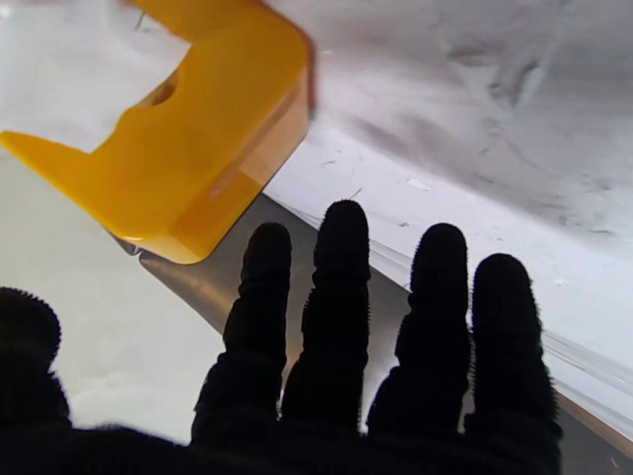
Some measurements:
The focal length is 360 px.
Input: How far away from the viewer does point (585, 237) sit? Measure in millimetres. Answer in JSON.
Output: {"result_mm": 150}
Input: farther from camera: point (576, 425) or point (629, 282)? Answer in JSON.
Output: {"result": "point (576, 425)"}
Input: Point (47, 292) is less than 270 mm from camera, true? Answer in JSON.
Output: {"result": false}
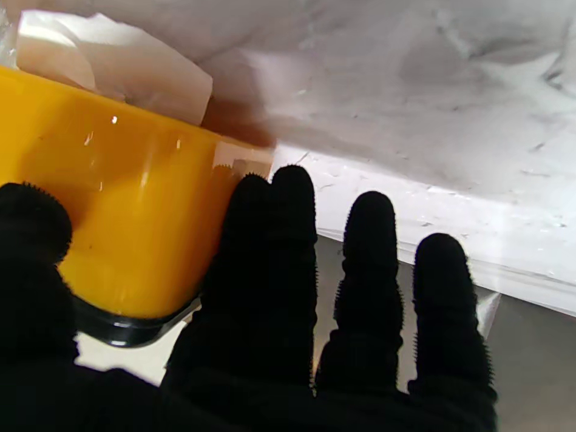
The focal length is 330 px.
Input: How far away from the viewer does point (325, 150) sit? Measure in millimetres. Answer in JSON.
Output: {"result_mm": 168}
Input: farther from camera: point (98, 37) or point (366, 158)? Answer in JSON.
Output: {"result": "point (366, 158)"}
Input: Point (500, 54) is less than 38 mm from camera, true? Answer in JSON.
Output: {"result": false}
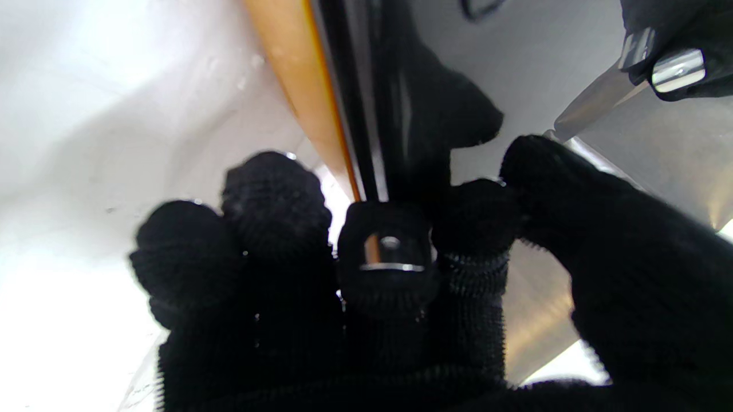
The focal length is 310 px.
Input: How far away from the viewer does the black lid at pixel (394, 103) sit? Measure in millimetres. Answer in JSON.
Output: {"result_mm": 72}
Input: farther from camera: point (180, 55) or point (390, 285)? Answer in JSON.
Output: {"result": "point (180, 55)"}
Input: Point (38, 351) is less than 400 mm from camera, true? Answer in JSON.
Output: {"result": true}
